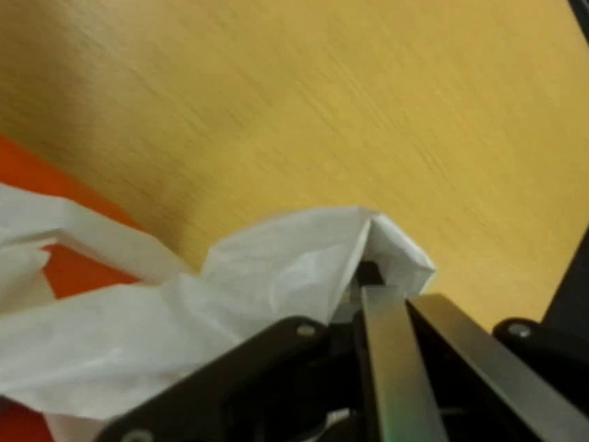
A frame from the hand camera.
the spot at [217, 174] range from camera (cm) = 28.7
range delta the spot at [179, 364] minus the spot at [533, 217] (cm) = -34.0
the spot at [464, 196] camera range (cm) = 41.3
